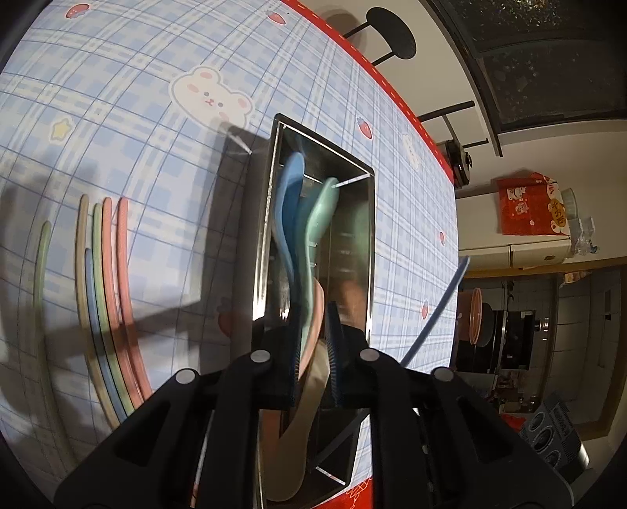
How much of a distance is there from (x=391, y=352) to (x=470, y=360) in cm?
342.8

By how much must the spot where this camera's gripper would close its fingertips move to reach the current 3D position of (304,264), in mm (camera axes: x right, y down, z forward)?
(-5, -27, 15)

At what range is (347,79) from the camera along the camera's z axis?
0.253 m

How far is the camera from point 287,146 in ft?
0.467

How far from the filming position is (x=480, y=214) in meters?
1.472

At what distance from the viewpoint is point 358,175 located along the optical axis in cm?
18.4

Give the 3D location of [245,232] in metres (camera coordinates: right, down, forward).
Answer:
(-0.040, -0.011, 0.137)

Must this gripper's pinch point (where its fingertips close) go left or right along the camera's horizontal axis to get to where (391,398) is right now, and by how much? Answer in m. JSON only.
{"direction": "right", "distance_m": 0.022}

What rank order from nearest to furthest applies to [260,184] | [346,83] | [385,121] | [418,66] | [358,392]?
[358,392], [260,184], [346,83], [385,121], [418,66]

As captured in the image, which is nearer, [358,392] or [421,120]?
[358,392]

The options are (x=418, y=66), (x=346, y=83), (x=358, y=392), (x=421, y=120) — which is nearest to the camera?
(x=358, y=392)

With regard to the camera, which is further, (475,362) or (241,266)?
(475,362)

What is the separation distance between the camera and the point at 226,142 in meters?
0.143

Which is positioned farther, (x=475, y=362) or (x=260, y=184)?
(x=475, y=362)

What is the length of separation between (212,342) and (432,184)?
0.446m

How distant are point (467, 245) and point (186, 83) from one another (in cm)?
183.1

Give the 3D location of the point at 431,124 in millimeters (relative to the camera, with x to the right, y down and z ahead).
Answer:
(708, -762, 1185)

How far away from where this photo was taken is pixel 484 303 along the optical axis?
1053 millimetres

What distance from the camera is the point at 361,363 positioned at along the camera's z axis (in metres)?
0.076

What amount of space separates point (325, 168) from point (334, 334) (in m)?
0.125

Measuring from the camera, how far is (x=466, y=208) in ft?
5.151

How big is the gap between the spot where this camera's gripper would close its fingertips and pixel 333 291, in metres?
0.062

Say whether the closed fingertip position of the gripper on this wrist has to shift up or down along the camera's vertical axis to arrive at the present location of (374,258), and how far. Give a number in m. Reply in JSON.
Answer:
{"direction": "up", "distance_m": 0.030}

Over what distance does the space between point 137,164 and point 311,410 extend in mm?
187

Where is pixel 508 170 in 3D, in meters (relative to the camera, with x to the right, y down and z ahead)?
(1.490, -0.614, 1.317)

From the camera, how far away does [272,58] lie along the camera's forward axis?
0.173 meters

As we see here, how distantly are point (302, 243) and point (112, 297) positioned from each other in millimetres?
116
